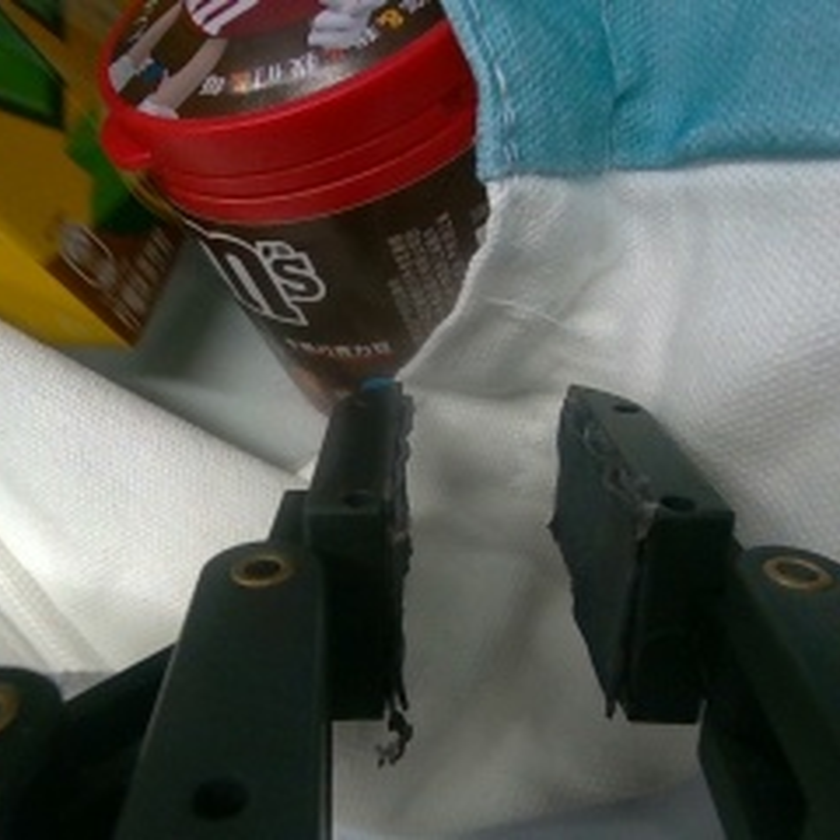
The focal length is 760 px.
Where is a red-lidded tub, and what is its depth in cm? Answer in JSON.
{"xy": [292, 103], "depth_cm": 9.0}
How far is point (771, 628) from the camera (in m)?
0.061
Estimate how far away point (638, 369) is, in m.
0.116
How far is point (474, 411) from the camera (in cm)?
11.5
